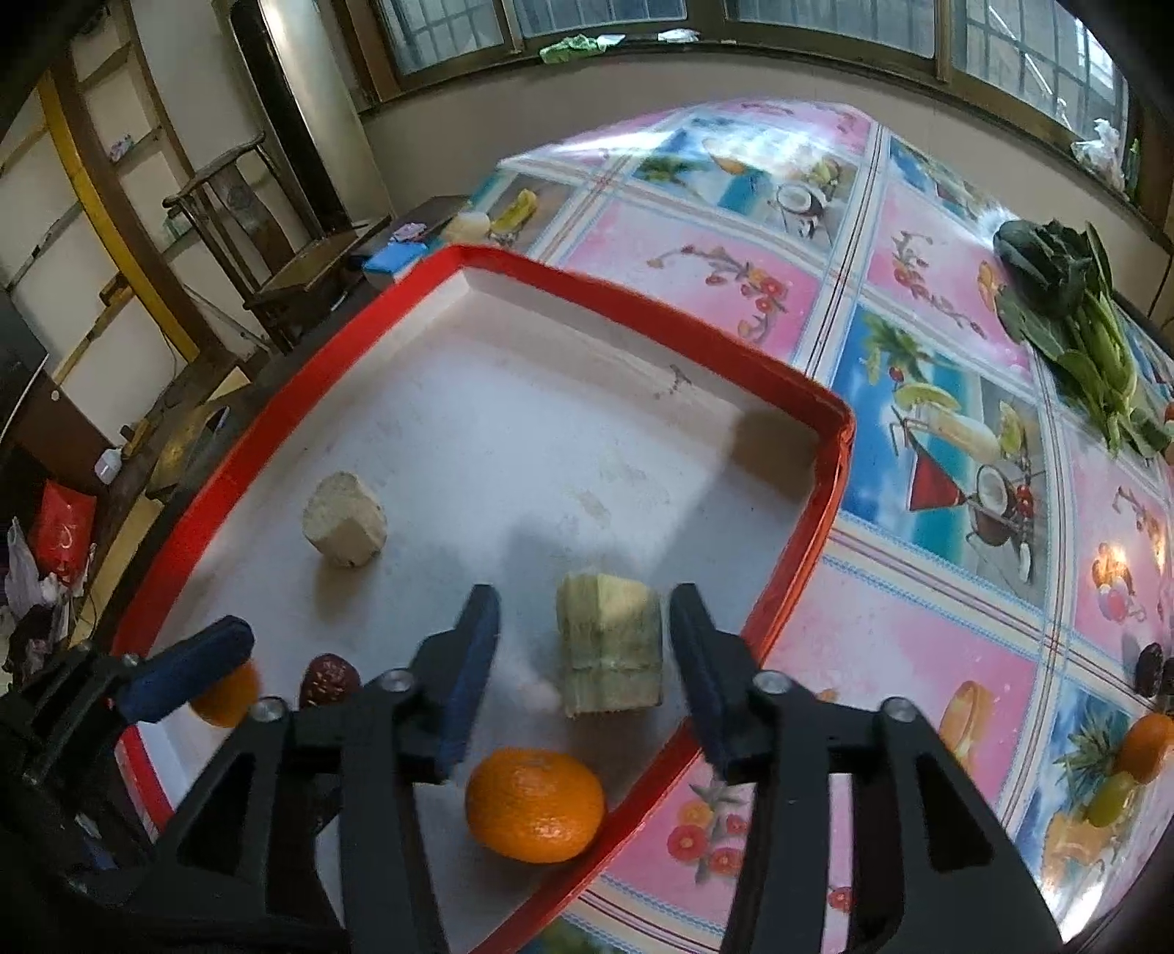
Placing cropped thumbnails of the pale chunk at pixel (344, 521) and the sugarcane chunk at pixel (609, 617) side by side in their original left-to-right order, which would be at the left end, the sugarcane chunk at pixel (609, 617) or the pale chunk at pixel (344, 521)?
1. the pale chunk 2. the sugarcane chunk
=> 1
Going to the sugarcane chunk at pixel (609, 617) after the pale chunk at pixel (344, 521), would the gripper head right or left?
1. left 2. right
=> 2
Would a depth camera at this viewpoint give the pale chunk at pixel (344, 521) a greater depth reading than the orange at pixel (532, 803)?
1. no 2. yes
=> 2
